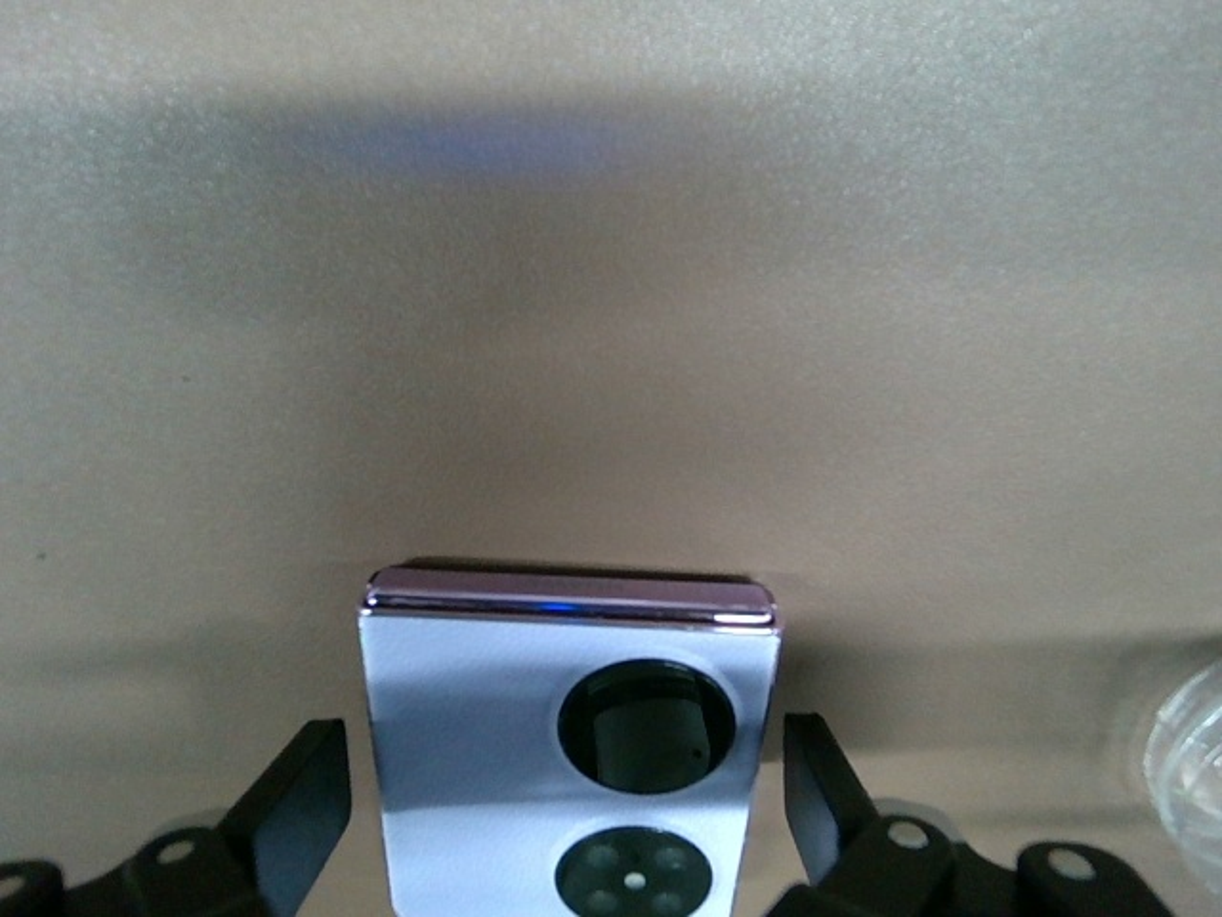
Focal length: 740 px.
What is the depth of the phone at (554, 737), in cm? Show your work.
Actual span ≈ 7.1 cm
Opposite edges: (373, 737), (760, 737)
Span in pixels = 760 − 373 = 387 px
Distance from the camera = focal length × actual span / span in pixels = 740 × 7.1 / 387 = 13.6 cm
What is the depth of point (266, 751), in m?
0.15
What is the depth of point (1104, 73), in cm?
10.0
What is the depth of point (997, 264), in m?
0.11
